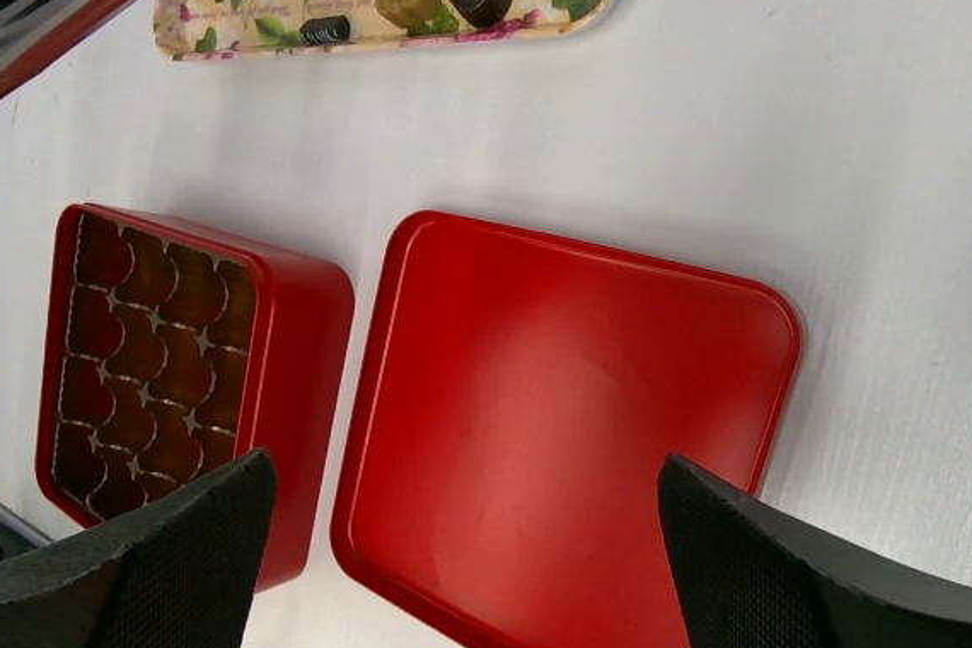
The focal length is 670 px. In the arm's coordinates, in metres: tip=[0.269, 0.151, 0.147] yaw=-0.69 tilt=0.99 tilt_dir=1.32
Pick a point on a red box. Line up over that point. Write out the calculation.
Red box: at (275, 362)
Going straight down, the gripper lands at: (654, 427)
Offset right in the picture: about -0.160 m
Offset up in the picture: about 0.025 m
Picture right, in the arm's axes = (cos(yaw), sin(yaw)) = (cos(-0.69), sin(-0.69)) = (0.771, -0.637)
Picture up, in the arm's axes = (-sin(yaw), cos(yaw)) = (0.637, 0.771)
Move = offset right * picture right + offset up * picture up = -0.160 * (0.771, -0.637) + 0.025 * (0.637, 0.771) = (-0.107, 0.121) m
New position = tip + move = (0.269, 0.151) + (-0.107, 0.121) = (0.162, 0.272) m
Length of the move = sqrt((-0.107)^2 + 0.121^2) = 0.162 m
Lined up already (within 0.02 m)? 0.162 >= 0.02, so no
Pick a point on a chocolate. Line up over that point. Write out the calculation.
Chocolate: at (408, 4)
Going straight down, the gripper lands at: (654, 427)
Offset right in the picture: about -0.103 m
Offset up in the picture: about 0.182 m
Picture right, in the arm's axes = (cos(yaw), sin(yaw)) = (cos(-0.69), sin(-0.69)) = (0.771, -0.637)
Picture up, in the arm's axes = (-sin(yaw), cos(yaw)) = (0.637, 0.771)
Move = offset right * picture right + offset up * picture up = -0.103 * (0.771, -0.637) + 0.182 * (0.637, 0.771) = (0.037, 0.206) m
New position = tip + move = (0.269, 0.151) + (0.037, 0.206) = (0.306, 0.357) m
Length of the move = sqrt(0.037^2 + 0.206^2) = 0.209 m
Lined up already (within 0.02 m)? 0.209 >= 0.02, so no
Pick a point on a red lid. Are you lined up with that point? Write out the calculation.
Red lid: at (539, 365)
Going straight down, the gripper lands at: (654, 427)
Offset right in the picture: about -0.050 m
Offset up in the picture: about 0.024 m
Picture right, in the arm's axes = (cos(yaw), sin(yaw)) = (cos(-0.69), sin(-0.69)) = (0.771, -0.637)
Picture up, in the arm's axes = (-sin(yaw), cos(yaw)) = (0.637, 0.771)
Move = offset right * picture right + offset up * picture up = -0.050 * (0.771, -0.637) + 0.024 * (0.637, 0.771) = (-0.023, 0.050) m
New position = tip + move = (0.269, 0.151) + (-0.023, 0.050) = (0.246, 0.201) m
Length of the move = sqrt((-0.023)^2 + 0.050^2) = 0.055 m
Lined up (within 0.02 m)? 0.055 >= 0.02, so no
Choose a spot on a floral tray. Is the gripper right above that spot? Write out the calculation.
Floral tray: at (253, 16)
Going straight down, the gripper lands at: (654, 427)
Offset right in the picture: about -0.222 m
Offset up in the picture: about 0.217 m
Picture right, in the arm's axes = (cos(yaw), sin(yaw)) = (cos(-0.69), sin(-0.69)) = (0.771, -0.637)
Picture up, in the arm's axes = (-sin(yaw), cos(yaw)) = (0.637, 0.771)
Move = offset right * picture right + offset up * picture up = -0.222 * (0.771, -0.637) + 0.217 * (0.637, 0.771) = (-0.033, 0.309) m
New position = tip + move = (0.269, 0.151) + (-0.033, 0.309) = (0.236, 0.460) m
Length of the move = sqrt((-0.033)^2 + 0.309^2) = 0.311 m
Lined up (within 0.02 m)? 0.311 >= 0.02, so no
